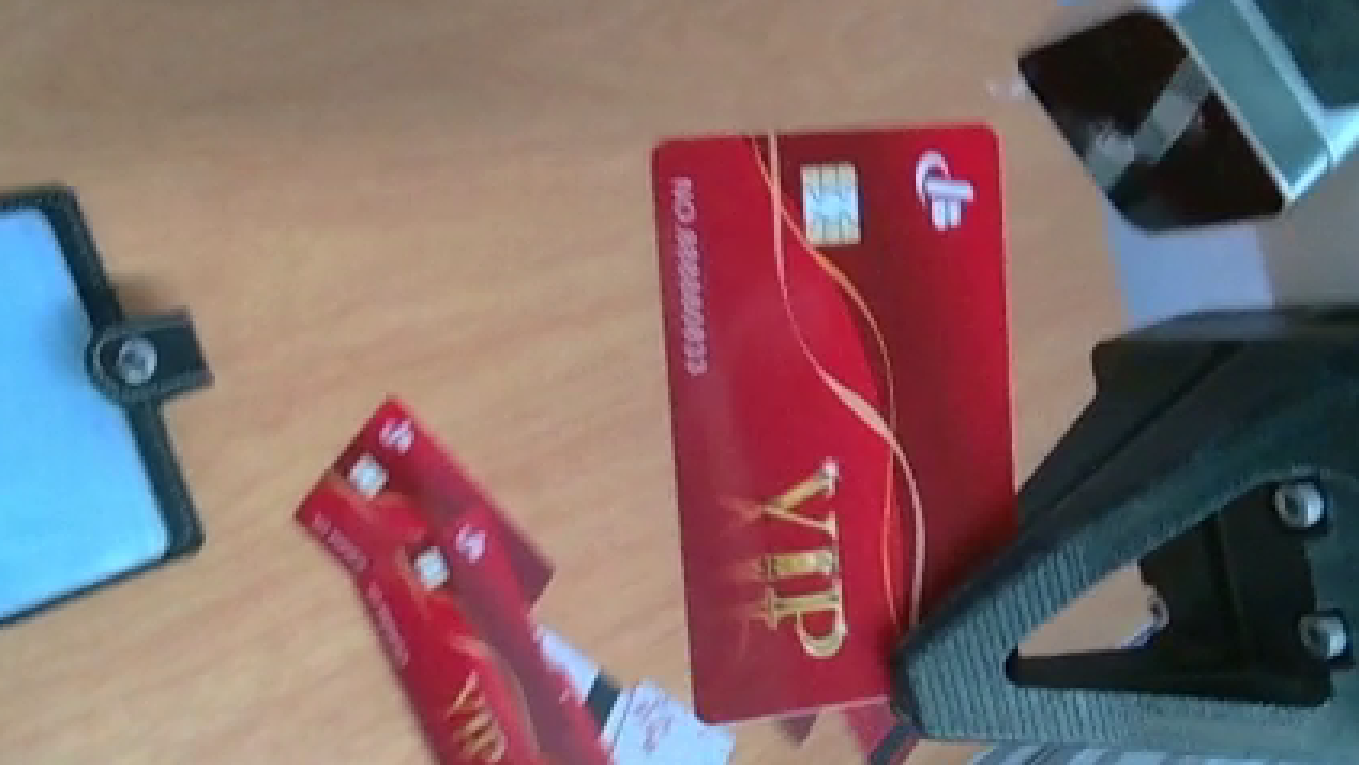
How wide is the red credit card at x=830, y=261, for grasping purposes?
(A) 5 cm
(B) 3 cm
A
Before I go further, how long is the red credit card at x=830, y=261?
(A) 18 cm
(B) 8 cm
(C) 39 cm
B
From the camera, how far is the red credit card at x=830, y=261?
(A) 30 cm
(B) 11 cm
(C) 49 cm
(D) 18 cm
D
